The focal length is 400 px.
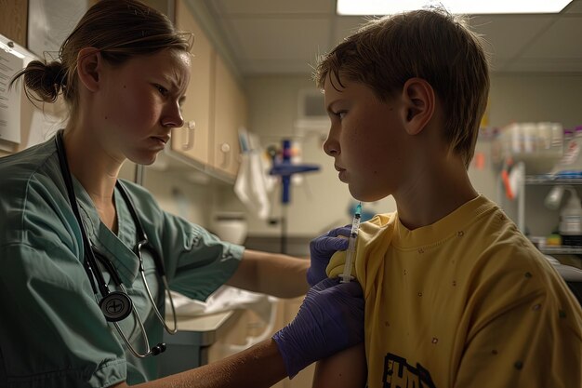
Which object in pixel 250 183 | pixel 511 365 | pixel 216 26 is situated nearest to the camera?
pixel 511 365

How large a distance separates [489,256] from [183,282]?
718 millimetres

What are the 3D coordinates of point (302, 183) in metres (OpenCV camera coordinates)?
(0.06, -0.06, 2.20)

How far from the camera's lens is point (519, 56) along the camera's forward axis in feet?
2.29

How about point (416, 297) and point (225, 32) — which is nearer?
point (416, 297)

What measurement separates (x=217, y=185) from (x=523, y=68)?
2128 millimetres

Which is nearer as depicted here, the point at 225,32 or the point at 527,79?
the point at 527,79

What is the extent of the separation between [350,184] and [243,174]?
1651mm

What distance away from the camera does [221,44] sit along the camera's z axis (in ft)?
5.32

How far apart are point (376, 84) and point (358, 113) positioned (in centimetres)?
5

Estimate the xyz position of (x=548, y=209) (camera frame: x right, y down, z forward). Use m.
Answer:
(0.42, 0.03, 0.66)

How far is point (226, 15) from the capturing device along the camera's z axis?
46.1 inches

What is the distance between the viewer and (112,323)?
0.63m

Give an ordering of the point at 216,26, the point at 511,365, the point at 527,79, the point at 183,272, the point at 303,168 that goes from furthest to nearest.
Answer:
the point at 303,168, the point at 216,26, the point at 183,272, the point at 527,79, the point at 511,365

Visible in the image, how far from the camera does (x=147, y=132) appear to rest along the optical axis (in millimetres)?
725

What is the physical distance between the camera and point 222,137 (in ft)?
6.88

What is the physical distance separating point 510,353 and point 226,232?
6.26ft

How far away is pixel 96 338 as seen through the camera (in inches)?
21.4

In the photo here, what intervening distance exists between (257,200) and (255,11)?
1360 mm

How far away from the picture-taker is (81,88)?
2.38 feet

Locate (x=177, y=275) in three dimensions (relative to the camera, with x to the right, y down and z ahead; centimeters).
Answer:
(-27, 20, 96)

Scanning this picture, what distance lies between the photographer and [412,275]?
568mm

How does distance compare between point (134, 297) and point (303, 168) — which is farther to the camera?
point (303, 168)
